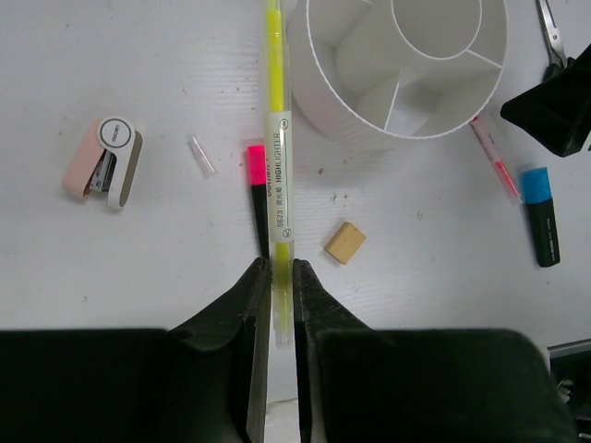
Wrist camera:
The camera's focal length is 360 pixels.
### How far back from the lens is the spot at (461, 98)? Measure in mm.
Roughly 279 mm from the viewpoint.

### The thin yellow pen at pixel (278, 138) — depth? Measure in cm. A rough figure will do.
13 cm, roughly.

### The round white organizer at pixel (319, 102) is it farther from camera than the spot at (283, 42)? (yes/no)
yes

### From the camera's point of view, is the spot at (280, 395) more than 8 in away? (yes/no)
yes

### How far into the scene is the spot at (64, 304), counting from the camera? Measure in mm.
279 mm or so.

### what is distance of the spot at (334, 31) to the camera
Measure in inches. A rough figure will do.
I'd estimate 11 in.

